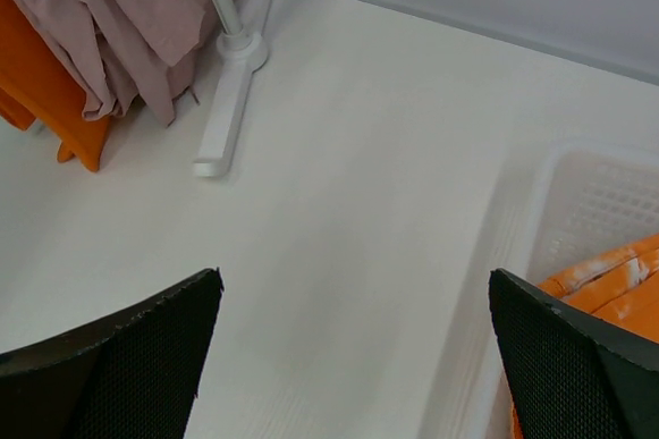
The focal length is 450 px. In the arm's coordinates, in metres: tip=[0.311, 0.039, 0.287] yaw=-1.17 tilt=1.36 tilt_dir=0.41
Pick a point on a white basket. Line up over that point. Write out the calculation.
White basket: pixel (603, 197)
Going straight down, the gripper lands at: (359, 386)
Offset right in the picture ~ 0.217 m
Offset up in the picture ~ 0.148 m
Picture right, in the arm's axes = (cos(yaw), sin(yaw)) = (cos(-1.17), sin(-1.17)) = (0.390, -0.921)
Picture up, in the arm's axes = (-sin(yaw), cos(yaw)) = (0.921, 0.390)
Move = offset right * picture right + offset up * picture up = 0.217 * (0.390, -0.921) + 0.148 * (0.921, 0.390) = (0.221, -0.142) m
New position = tip + move = (0.311, 0.039) + (0.221, -0.142) = (0.532, -0.103) m
Distance to move = sqrt(0.221**2 + (-0.142)**2) = 0.263 m
Lined up before the move (within 0.02 m)? 0.263 >= 0.02, so no
